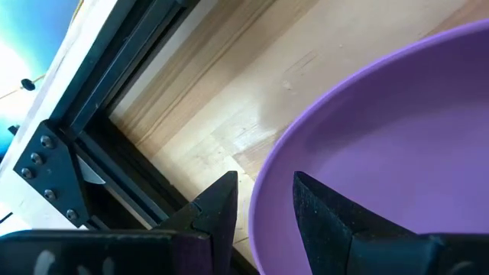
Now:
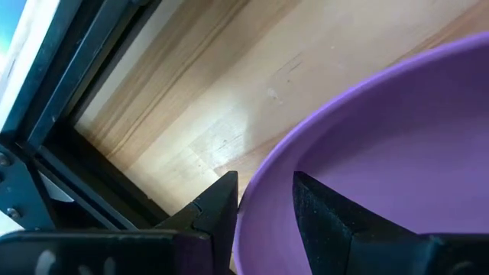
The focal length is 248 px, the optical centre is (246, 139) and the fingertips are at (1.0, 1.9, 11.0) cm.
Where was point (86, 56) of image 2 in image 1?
[132, 50]
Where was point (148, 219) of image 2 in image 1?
[170, 203]
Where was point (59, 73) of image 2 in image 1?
[106, 65]
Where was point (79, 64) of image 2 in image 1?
[125, 57]
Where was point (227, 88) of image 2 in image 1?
[247, 81]
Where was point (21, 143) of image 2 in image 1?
[65, 129]
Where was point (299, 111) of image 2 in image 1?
[308, 101]
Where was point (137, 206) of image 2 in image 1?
[162, 191]
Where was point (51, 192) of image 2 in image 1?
[86, 175]
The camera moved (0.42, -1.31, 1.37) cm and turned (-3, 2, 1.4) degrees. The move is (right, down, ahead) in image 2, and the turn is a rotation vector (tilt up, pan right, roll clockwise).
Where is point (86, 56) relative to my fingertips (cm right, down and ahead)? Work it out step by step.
In image 1: (132, 50)
Lens distortion: small
With the camera's turn undone = (132, 50) rotated by (3, -2, -1.4) degrees = (116, 36)
Disparity in x = 116 - 86 = 30 px
Pixels from centre = 116 - 246 = -130 px
Depth = (focal length * move right - pixels from centre * move ahead) / disparity = (248 * 0.42 - (-130) * 1.37) / 30 = (104.16 - (-178.1)) / 30 = 282.26 / 30 = 9.4 cm
Right of the camera = (x - centre x) * depth / focal length = (86 - 246) * 9.4 / 248 = -6.1 cm
Down from the camera = (y - centre y) * depth / focal length = (56 - 139) * 9.4 / 248 = -3.1 cm
Offset = (right, down, depth) - fingertips = (-6.1, -3.1, 9.4) - (1.0, 1.9, 11.0) = (-7.1, -5.0, -1.6) cm
If I closed now, would that point be between the fingertips? no
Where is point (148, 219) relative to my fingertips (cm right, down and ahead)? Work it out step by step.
In image 1: (170, 203)
Lens distortion: small
With the camera's turn undone = (170, 203) rotated by (3, -2, -1.4) degrees = (163, 192)
Disparity in y = 192 - 219 = -27 px
Pixels from centre = 192 - 139 = 53 px
Depth = (focal length * move down - pixels from centre * move ahead) / disparity = (248 * (-1.31) - 53 * 1.37) / (-27) = (-324.88 - 72.61) / (-27) = -397.49 / (-27) = 14.7 cm
Right of the camera = (x - centre x) * depth / focal length = (148 - 246) * 14.7 / 248 = -5.8 cm
Down from the camera = (y - centre y) * depth / focal length = (219 - 139) * 14.7 / 248 = 4.7 cm
Offset = (right, down, depth) - fingertips = (-5.8, 4.7, 14.7) - (1.0, 1.9, 11.0) = (-6.8, 2.8, 3.7) cm
If I closed now, would that point be between the fingertips? no
